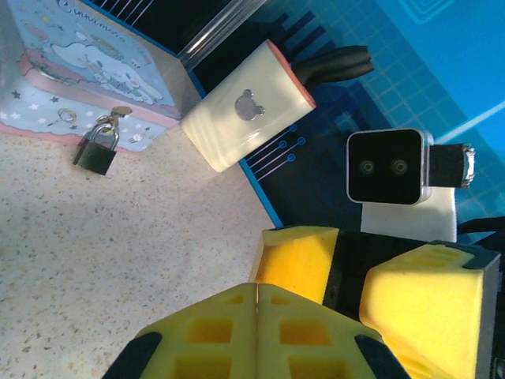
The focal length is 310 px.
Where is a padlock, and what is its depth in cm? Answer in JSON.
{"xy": [98, 150], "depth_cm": 29.9}
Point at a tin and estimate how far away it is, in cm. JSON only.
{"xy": [71, 71], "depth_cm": 25.3}
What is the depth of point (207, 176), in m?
0.51
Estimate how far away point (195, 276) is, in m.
0.35
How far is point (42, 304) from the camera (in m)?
0.21
